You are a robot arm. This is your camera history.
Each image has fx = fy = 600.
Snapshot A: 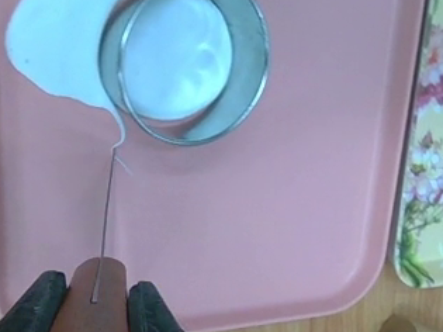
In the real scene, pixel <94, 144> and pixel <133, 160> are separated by 2cm, point to point.
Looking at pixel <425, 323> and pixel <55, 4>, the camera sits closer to pixel <55, 4>.
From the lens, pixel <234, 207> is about 32cm away.
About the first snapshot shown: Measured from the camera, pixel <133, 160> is 29cm away.
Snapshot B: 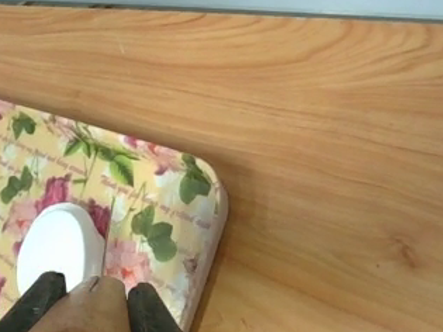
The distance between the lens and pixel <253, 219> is 29cm.
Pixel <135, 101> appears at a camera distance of 35cm.
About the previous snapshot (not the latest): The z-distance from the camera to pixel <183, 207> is 31cm.
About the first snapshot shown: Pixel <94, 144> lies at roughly 28cm from the camera.
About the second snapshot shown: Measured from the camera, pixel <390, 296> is 24cm away.
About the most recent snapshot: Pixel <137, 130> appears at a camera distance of 35cm.
